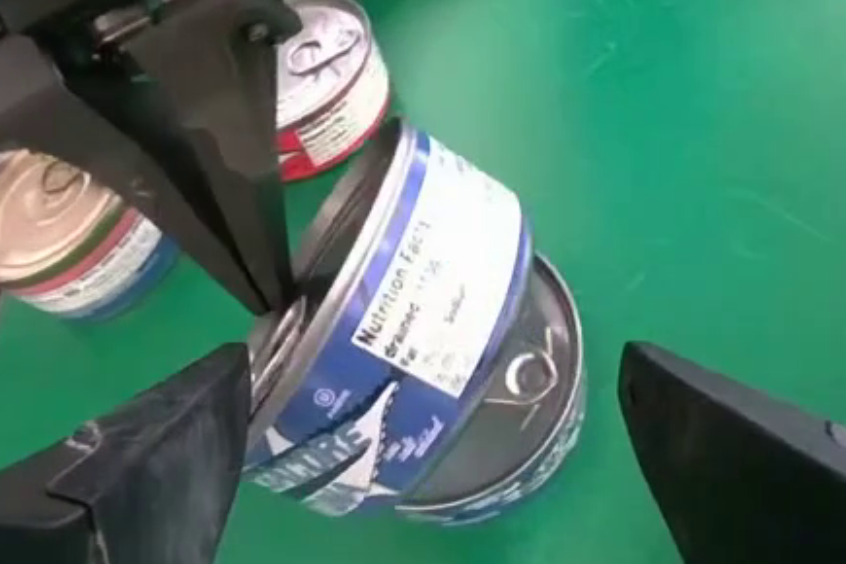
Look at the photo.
finger-to-red-sided silver-topped tin at x=327, y=78 gap:
176 millimetres
finger-to-gold-topped teal-sided tin at x=55, y=236 gap:
194 millimetres
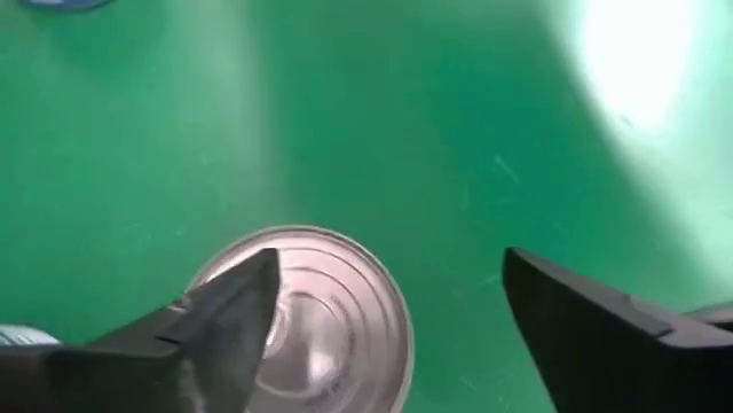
finger-to-top tin at x=315, y=316 gap:
71 millimetres
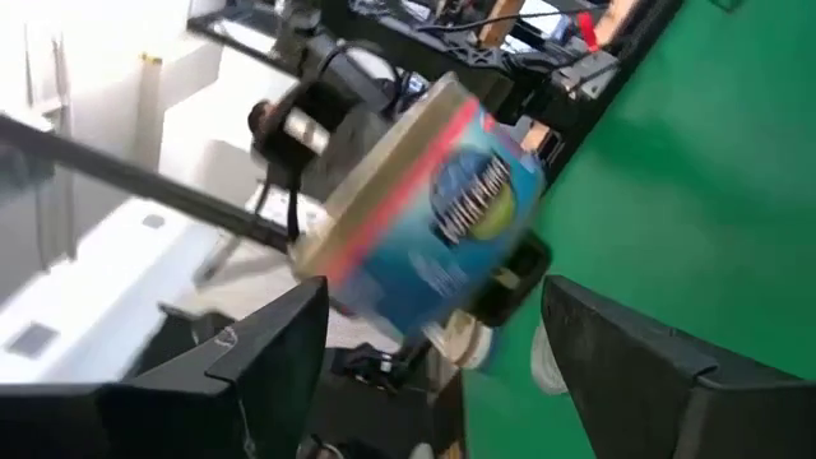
finger-to-tin at x=439, y=209 gap:
23 millimetres
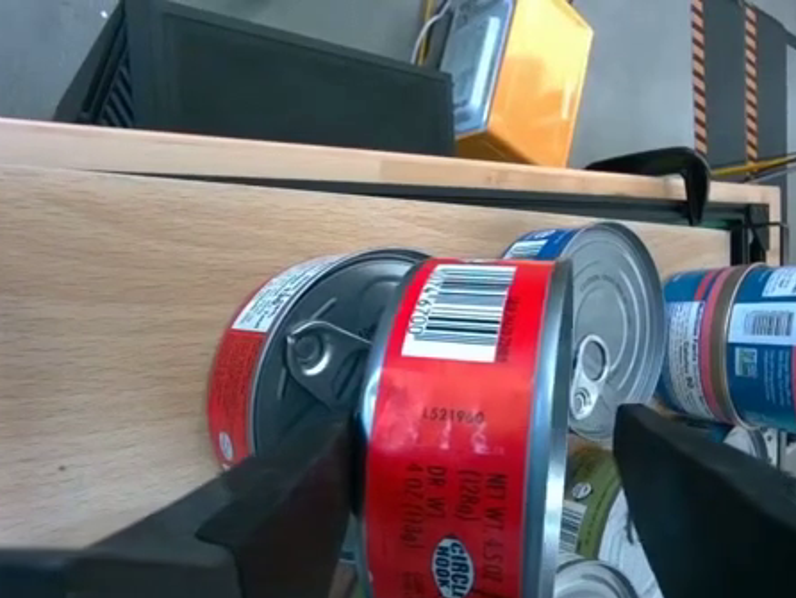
finger-to-red-sided tin at x=457, y=447 gap:
16 millimetres
